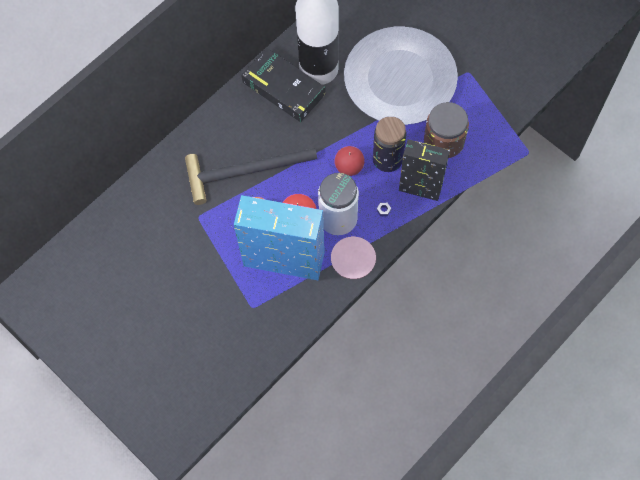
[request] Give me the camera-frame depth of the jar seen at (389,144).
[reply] Around 2.10 m.
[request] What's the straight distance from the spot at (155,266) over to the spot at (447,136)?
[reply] Around 0.67 m.
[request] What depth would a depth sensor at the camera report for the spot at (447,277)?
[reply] Around 2.96 m.
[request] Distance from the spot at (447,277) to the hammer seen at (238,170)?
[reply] Around 0.97 m.
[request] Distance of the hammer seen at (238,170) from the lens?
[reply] Around 2.20 m.
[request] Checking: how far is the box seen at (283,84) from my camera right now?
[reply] Around 2.26 m.
